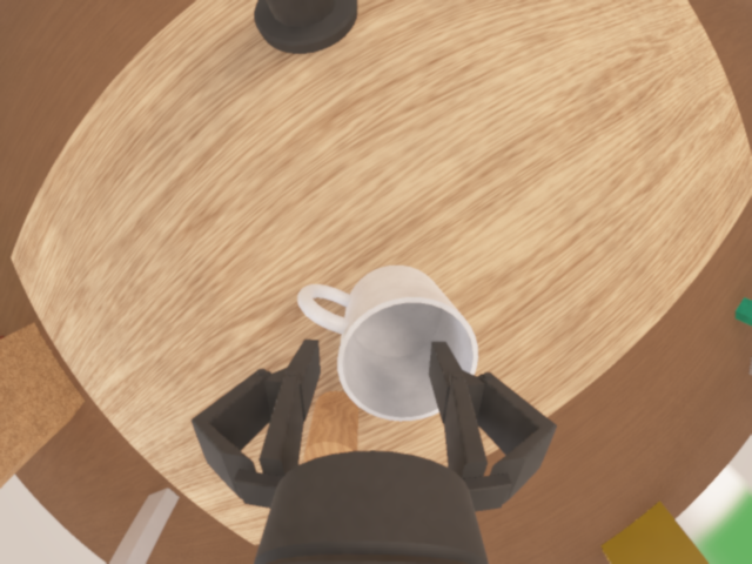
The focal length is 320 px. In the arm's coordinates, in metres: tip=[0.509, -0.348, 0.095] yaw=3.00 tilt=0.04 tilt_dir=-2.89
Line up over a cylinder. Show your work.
Cylinder: at (333, 425)
Spot straight below the gripper: (371, 309)
Gap right in the picture ≈ -0.031 m
Gap up in the picture ≈ -0.085 m
Picture right, in the arm's axes = (cos(yaw), sin(yaw)) = (cos(3.00), sin(3.00)) = (-0.990, 0.141)
Picture up, in the arm's axes = (-sin(yaw), cos(yaw)) = (-0.141, -0.990)
Move = gap right * picture right + gap up * picture up = -0.031 * (-0.990, 0.141) + (-0.085) * (-0.141, -0.990) = (0.043, 0.080) m
Target = tip + move = (0.509, -0.348) + (0.043, 0.080) = (0.552, -0.268) m
Length of the move = sqrt(0.043^2 + 0.080^2) = 0.091 m
Already lined up (within 0.02 m)? 0.091 >= 0.02, so no
